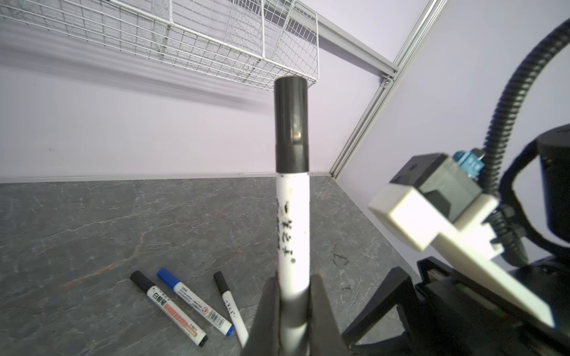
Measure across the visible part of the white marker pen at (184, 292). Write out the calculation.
Physical size ≈ 13.7 cm
Opposite edges: (159, 270), (231, 332)
Size in the image = sqrt((231 - 159)^2 + (332 - 270)^2) = 95 px
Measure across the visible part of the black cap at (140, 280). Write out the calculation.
Physical size ≈ 3.3 cm
Opposite edges: (132, 272), (149, 288)
Size in the image = sqrt((149 - 132)^2 + (288 - 272)^2) = 23 px
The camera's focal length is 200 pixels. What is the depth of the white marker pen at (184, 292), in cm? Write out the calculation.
Distance from the camera = focal length * physical size / size in the image = 200 * 13.7 / 95 = 28.8 cm
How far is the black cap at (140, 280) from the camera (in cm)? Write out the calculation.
Distance from the camera = focal length * physical size / size in the image = 200 * 3.3 / 23 = 28.7 cm
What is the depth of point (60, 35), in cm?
28.3
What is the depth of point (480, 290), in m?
0.117
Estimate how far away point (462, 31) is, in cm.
54.3
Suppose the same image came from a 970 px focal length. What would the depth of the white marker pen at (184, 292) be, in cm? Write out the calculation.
Distance from the camera = focal length * physical size / size in the image = 970 * 13.7 / 95 = 139.9 cm
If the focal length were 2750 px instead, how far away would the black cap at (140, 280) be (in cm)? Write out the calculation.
Distance from the camera = focal length * physical size / size in the image = 2750 * 3.3 / 23 = 394.6 cm
